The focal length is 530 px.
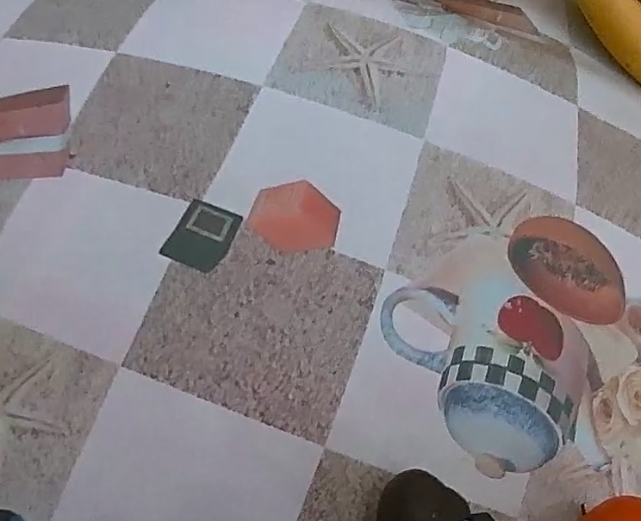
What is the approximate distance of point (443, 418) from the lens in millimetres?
158

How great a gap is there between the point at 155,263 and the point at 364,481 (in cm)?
9.7

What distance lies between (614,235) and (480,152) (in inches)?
2.61

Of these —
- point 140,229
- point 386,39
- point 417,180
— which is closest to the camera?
point 140,229

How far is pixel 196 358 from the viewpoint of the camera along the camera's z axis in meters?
0.16

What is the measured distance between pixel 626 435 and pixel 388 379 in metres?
0.10

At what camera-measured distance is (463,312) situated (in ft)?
0.58

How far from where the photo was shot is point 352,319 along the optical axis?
16.9 cm

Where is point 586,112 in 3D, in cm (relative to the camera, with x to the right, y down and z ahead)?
(13.1, -7.7, 23.1)

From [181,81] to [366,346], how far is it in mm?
132

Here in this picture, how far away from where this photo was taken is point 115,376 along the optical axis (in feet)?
0.50

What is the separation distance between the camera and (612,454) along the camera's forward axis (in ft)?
0.52

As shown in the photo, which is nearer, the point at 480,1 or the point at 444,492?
the point at 444,492

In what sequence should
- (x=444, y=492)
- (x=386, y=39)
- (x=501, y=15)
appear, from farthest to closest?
(x=501, y=15)
(x=386, y=39)
(x=444, y=492)

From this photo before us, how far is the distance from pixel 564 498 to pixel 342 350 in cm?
9.1

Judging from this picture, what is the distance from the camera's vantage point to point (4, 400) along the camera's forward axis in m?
0.14

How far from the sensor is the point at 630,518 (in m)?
0.12

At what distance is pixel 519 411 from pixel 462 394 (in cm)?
2.1

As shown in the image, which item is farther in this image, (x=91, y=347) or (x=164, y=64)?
(x=164, y=64)

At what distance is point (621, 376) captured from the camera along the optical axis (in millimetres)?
172

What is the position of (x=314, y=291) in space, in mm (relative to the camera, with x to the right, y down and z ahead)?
(-2, 10, 172)

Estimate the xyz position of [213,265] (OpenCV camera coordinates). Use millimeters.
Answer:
(-35, 1, 173)
